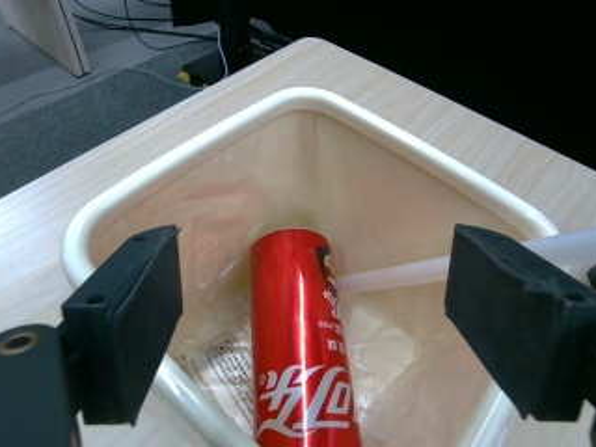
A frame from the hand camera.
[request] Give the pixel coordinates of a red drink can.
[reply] (300, 345)
